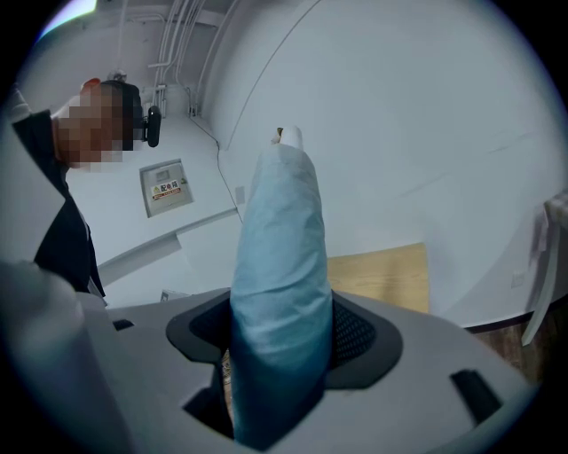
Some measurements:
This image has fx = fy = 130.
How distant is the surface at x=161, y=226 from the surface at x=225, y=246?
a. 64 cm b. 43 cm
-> a
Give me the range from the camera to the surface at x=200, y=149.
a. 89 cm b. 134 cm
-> b
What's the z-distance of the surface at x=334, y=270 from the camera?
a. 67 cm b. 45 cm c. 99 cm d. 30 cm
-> a
